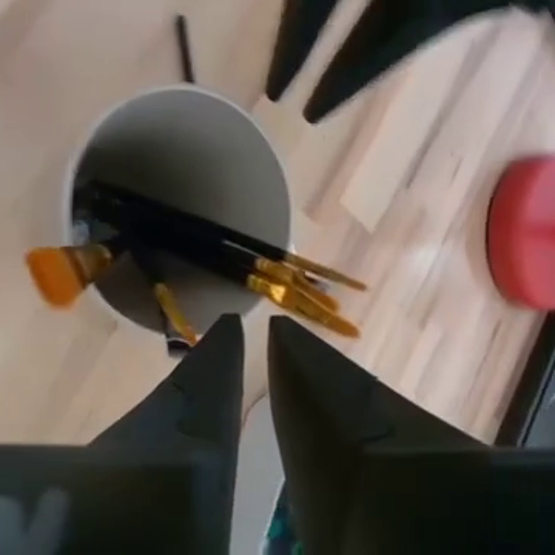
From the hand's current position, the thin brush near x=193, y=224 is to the left.
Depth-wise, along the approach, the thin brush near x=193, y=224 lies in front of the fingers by 9.5 centimetres.
